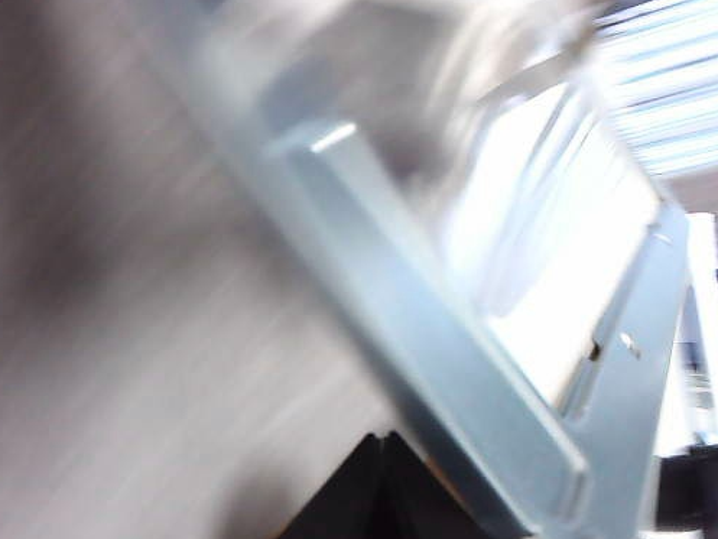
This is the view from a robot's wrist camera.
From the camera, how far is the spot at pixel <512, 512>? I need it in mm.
164mm
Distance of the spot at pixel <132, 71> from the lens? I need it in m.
0.190m
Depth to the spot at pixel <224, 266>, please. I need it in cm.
20.8cm
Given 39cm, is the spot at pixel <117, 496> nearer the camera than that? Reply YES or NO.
YES
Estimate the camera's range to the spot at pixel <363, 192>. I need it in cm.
22.7cm
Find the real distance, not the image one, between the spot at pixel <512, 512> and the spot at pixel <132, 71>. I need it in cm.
15.8cm
